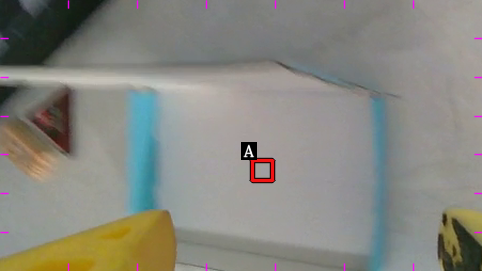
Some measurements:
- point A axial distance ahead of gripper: 19 centimeters
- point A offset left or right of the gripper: left 3 centimeters
